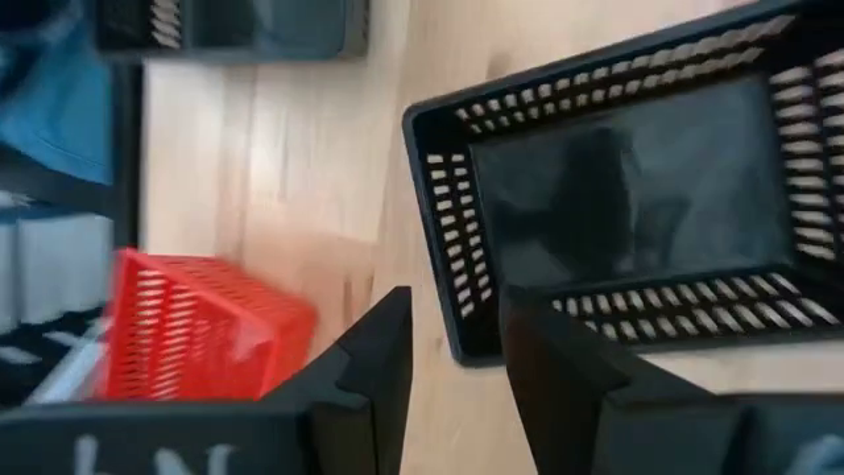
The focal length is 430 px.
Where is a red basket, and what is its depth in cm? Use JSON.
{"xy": [212, 334], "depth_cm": 28.0}
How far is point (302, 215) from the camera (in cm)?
25.6
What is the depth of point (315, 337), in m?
0.261
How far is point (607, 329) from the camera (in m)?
0.176
